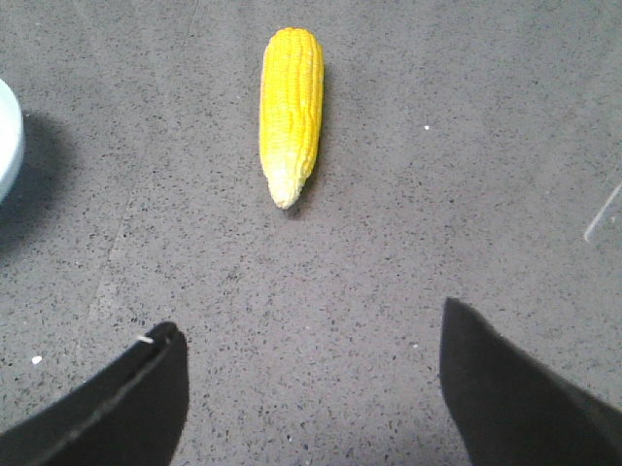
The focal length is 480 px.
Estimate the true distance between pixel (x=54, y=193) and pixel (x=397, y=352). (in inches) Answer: ~10.5 in.
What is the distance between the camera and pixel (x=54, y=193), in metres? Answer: ~0.353 m.
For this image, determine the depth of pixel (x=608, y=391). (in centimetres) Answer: ~27.0 cm.
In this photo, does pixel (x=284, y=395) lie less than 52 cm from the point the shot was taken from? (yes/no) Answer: Yes.
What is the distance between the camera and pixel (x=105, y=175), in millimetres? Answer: ~365 mm.
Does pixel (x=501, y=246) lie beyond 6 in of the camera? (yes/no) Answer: Yes.
